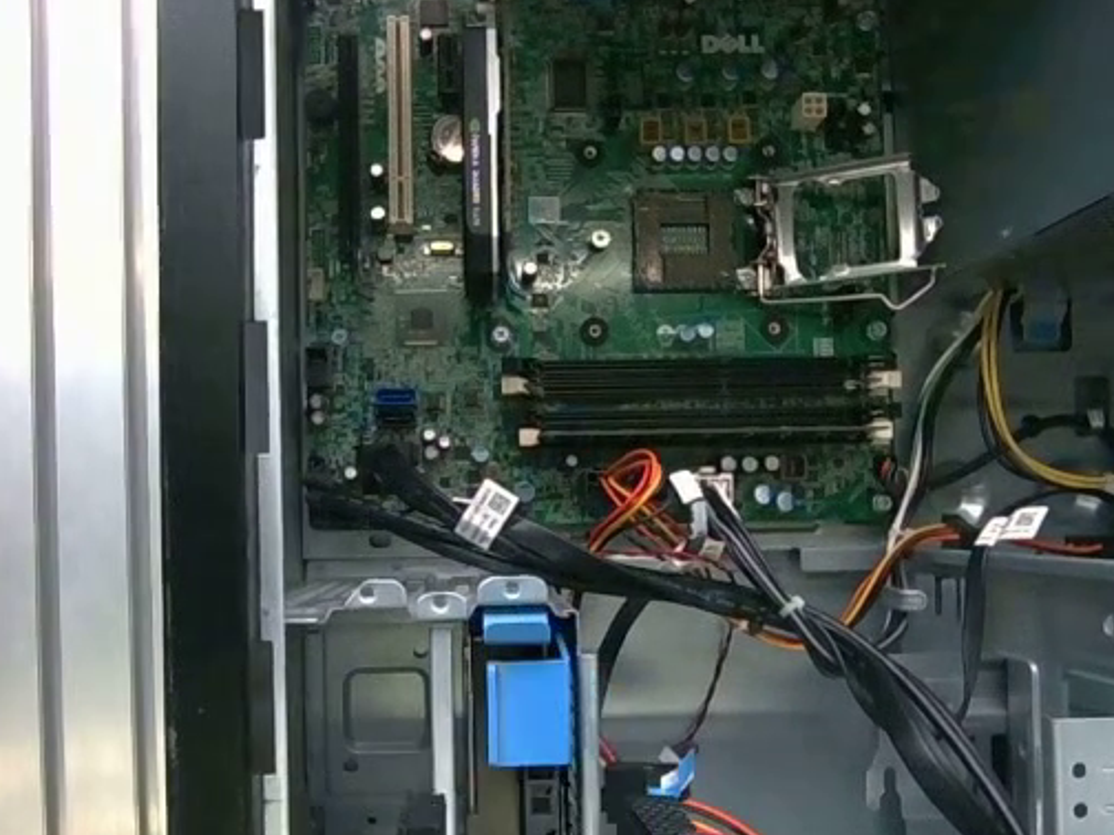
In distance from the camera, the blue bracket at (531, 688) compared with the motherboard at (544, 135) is closer.
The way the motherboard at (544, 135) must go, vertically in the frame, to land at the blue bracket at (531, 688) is down.
